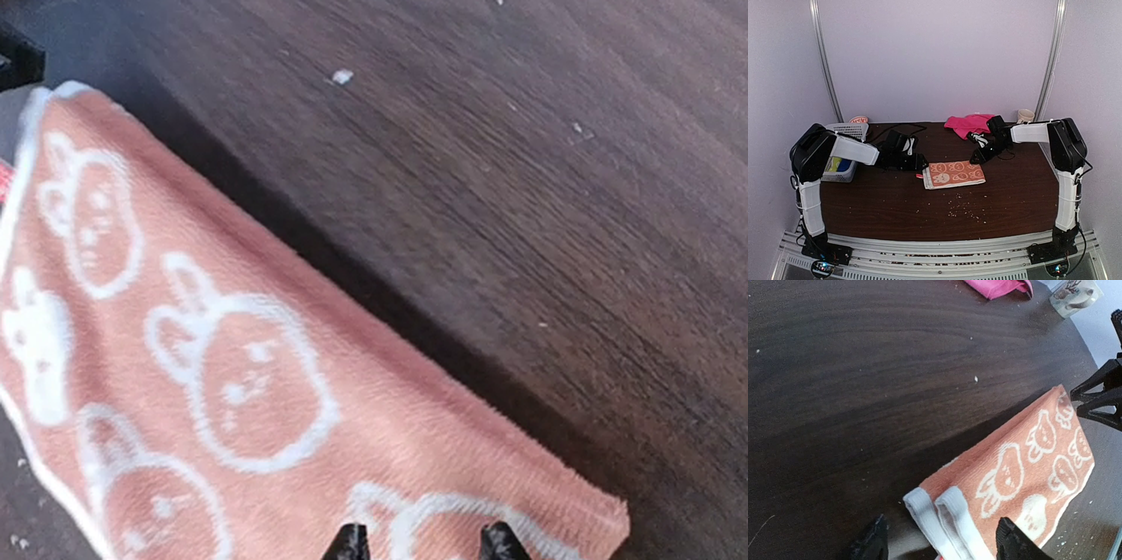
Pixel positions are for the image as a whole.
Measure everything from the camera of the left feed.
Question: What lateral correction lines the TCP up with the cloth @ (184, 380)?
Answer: Approximately 6.7cm left.

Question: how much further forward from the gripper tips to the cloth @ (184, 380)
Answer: 4.6cm more.

